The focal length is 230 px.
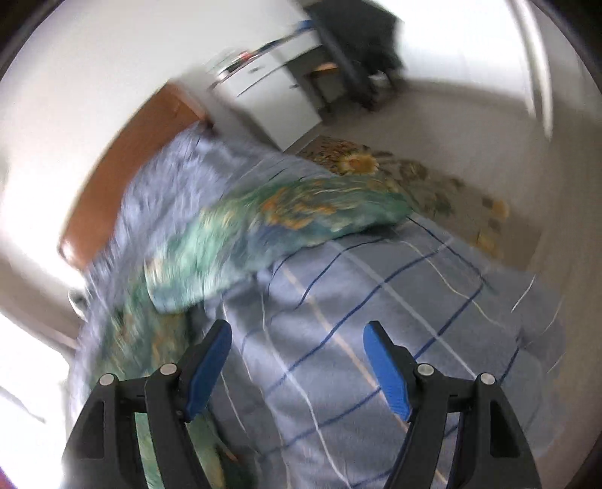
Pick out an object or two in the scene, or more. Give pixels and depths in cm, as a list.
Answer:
- sleeve (286, 221): 22.8 cm

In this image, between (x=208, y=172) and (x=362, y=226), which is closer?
(x=362, y=226)

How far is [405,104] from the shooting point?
1173 mm

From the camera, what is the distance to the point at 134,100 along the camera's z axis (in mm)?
1134

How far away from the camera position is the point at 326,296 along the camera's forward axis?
17.0cm

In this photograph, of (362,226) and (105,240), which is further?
(105,240)

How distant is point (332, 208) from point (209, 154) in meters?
0.87

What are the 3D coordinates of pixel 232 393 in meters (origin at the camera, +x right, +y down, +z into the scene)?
(-0.064, 0.133, 0.194)

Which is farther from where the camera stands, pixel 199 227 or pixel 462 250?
pixel 199 227

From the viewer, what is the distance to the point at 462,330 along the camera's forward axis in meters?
0.10

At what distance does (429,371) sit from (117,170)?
2.01 m

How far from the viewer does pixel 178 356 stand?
0.23 meters

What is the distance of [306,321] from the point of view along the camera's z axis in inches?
6.66

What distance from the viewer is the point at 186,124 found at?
1.37 m

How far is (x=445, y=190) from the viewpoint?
745 mm

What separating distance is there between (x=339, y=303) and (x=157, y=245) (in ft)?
2.12

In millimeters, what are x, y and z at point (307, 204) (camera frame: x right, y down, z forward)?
(11, -56, 230)

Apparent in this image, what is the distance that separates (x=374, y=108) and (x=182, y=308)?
1.68 metres
